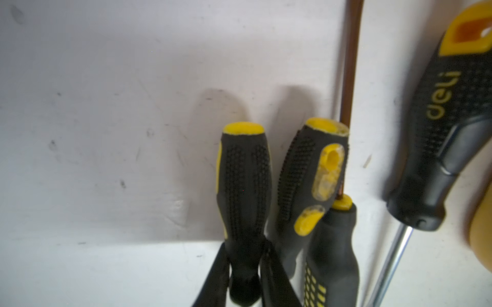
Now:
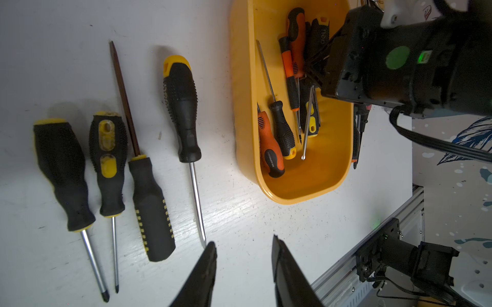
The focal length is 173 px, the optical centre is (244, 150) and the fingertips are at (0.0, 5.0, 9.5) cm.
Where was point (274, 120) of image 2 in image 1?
out of view
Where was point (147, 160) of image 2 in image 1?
[353, 212]
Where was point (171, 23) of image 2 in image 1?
out of view
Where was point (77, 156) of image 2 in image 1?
[267, 195]
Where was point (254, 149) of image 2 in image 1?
out of view
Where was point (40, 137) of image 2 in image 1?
[229, 156]
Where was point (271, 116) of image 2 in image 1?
out of view
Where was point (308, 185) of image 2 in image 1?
out of view
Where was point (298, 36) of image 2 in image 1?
out of view
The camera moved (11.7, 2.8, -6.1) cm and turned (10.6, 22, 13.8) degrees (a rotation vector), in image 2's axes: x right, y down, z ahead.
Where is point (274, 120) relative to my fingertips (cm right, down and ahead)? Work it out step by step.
Same point in image 1: out of view, so can't triangulate
Depth by eye: about 24.0 cm
Right of the camera: about 4.2 cm
Down from the camera: about -3.9 cm
From the fingertips = (right, down, depth) - fingertips = (4.2, -3.9, 24.0) - (0.0, 5.0, 9.5) = (4.2, -8.9, 14.5) cm
Between the fingers? no
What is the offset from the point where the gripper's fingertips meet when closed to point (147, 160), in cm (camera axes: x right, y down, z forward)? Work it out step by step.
Same point in image 1: (353, 212)
Lens distortion: small
Corrected for the turn = (353, 212) rotated by (-10.6, -22, -13.8) degrees = (293, 219)
Disparity in x = 293 - 147 = 146 px
Pixels from centre = 293 - 244 = 49 px
Depth = (focal length * move right - pixels from centre * move ahead) / disparity = (173 * 11.7 - 49 * (-6.1)) / 146 = (2024.1 - (-298.9)) / 146 = 2323 / 146 = 15.9 cm
Right of the camera = (x - centre x) * depth / focal length = (147 - 244) * 15.9 / 173 = -8.9 cm
Down from the camera = (y - centre y) * depth / focal length = (160 - 150) * 15.9 / 173 = 0.9 cm
From the fingertips = (right, down, depth) - fingertips = (-8.9, 0.9, 15.9) - (0.0, 5.0, 9.5) = (-8.9, -4.1, 6.4) cm
Between the fingers? no
